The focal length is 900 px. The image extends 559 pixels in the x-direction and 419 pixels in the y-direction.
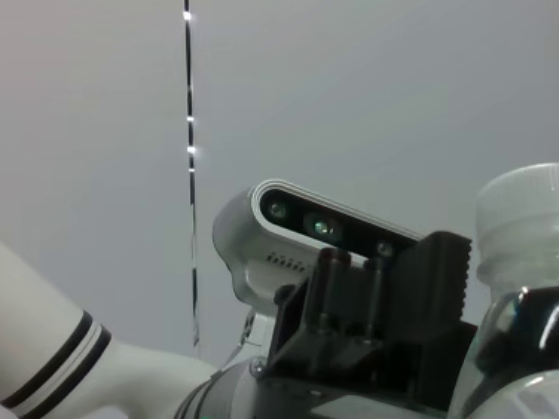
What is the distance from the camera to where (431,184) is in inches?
34.58

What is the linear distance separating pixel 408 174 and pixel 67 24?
0.340 meters

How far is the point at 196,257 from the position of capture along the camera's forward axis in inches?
32.94

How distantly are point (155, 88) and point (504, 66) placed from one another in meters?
0.347

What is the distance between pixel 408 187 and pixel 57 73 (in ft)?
1.109

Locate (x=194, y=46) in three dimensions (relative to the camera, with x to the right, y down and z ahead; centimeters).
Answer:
(-7.8, -15.1, 85.7)

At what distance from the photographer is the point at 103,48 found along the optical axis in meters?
0.842

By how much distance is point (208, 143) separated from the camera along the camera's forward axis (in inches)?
33.44

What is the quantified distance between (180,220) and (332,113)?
178 mm

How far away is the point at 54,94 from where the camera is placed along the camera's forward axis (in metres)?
0.830

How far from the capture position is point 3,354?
43.0cm

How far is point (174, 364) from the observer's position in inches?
18.15

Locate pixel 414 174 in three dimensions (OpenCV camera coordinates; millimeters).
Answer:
(132, -35, 877)

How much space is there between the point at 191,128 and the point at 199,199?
0.219 ft

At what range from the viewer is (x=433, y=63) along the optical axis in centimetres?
89.3

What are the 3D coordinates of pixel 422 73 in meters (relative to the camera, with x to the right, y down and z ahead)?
(0.142, -0.135, 0.890)

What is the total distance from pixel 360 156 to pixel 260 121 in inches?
3.99

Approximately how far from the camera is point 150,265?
0.828 meters
